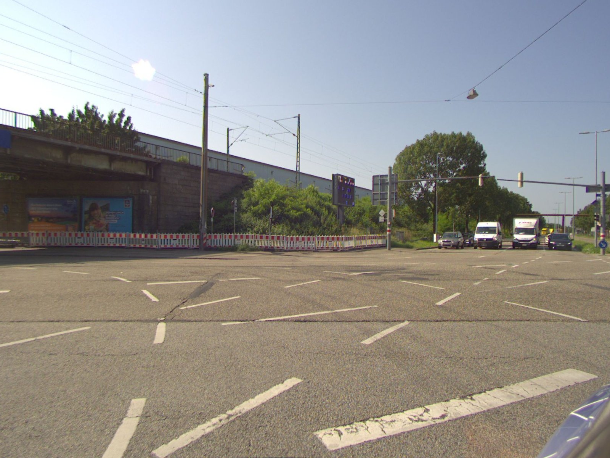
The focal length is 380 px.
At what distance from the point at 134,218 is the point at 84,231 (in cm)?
331

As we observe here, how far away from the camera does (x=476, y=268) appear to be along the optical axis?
42.6ft

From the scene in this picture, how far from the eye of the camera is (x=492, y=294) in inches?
320

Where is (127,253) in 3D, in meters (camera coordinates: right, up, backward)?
(-10.13, -1.35, -20.93)

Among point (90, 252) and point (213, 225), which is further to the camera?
point (213, 225)

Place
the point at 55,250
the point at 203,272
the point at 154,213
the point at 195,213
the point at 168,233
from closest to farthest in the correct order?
the point at 203,272, the point at 55,250, the point at 168,233, the point at 154,213, the point at 195,213

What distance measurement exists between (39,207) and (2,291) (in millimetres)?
21981

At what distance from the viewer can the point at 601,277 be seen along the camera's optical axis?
10.5 m

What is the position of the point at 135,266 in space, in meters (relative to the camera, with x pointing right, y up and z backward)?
(-6.11, -1.31, -13.28)

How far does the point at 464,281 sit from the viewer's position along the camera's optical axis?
972cm

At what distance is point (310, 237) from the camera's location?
1055 inches

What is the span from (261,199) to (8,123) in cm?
1676

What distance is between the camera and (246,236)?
26.1 m

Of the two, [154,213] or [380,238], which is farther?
[380,238]

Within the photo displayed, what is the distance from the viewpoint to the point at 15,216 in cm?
2586

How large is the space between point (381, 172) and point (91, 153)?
21561 mm

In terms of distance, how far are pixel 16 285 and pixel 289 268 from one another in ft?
25.1

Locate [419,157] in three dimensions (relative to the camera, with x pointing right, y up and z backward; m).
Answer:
(13.31, 8.09, -45.21)

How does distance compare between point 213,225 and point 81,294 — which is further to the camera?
point 213,225

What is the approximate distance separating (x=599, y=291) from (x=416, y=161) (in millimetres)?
38834

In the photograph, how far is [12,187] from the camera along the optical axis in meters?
25.8

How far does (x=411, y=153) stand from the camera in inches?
1815

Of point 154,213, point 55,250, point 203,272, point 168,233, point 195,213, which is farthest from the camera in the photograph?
point 195,213
